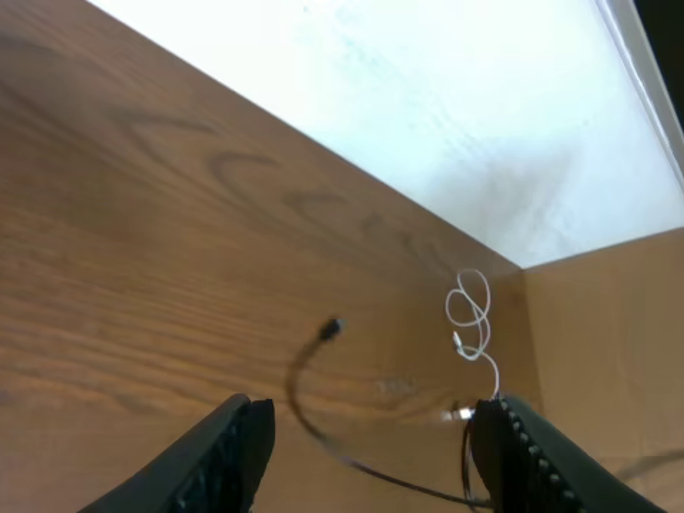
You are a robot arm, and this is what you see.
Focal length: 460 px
### Where in the image can you see a white wall? Return JSON.
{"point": [459, 100]}

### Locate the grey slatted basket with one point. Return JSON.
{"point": null}

